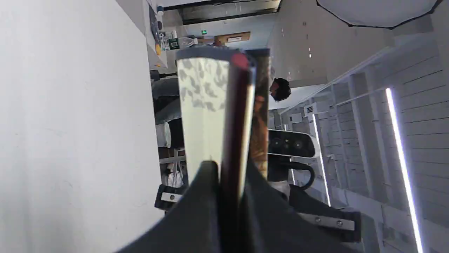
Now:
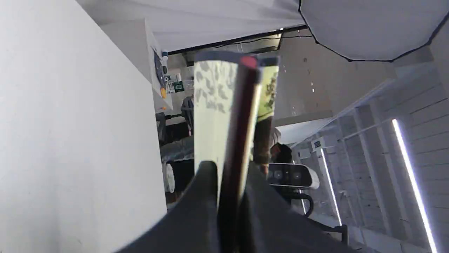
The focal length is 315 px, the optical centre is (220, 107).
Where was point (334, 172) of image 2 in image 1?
[323, 137]
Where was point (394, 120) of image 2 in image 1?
[387, 89]
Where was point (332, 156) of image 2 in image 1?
[323, 122]
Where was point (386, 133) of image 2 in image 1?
[378, 101]
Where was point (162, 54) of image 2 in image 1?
[158, 8]
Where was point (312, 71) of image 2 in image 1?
[310, 35]
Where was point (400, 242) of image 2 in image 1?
[381, 204]
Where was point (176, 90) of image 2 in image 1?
[171, 48]
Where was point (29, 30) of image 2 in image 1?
out of view
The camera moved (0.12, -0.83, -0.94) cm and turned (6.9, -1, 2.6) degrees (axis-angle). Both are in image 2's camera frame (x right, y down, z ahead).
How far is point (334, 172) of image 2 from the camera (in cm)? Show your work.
In image 1: (323, 137)
Lens distortion: small
Without the rotation = (323, 137) rotated by (-6.9, 1, -2.6) degrees = (333, 171)
Shift in x = 333 - 334 = -1 px, too small to triangulate
Estimated depth: about 542.6 cm
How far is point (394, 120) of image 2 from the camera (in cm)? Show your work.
In image 1: (387, 89)
Lens distortion: small
Without the rotation = (387, 89) rotated by (-6.9, 1, -2.6) degrees = (394, 119)
Shift in y = 119 - 120 = -1 px, too small to triangulate
Estimated depth: about 401.7 cm
